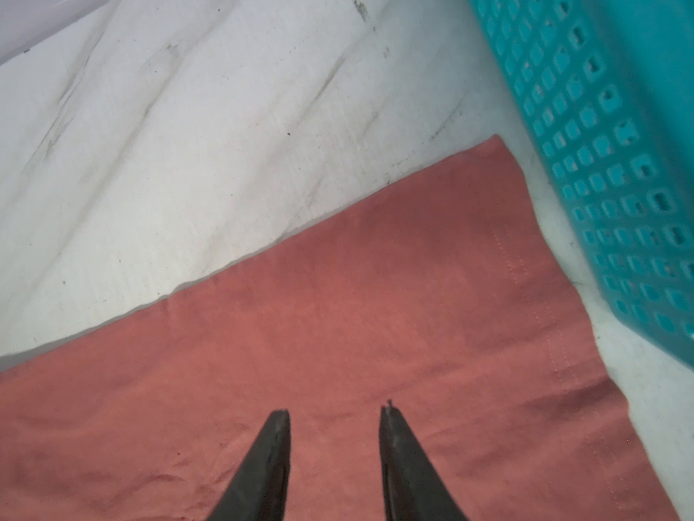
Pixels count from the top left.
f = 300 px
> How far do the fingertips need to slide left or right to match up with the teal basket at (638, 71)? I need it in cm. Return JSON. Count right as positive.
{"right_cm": 8.8}
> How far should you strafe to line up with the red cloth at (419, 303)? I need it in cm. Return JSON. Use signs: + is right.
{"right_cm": 4.7}
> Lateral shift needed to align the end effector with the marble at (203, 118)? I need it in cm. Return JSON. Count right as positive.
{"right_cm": -8.3}
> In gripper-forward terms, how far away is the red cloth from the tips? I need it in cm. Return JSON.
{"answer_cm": 7.7}
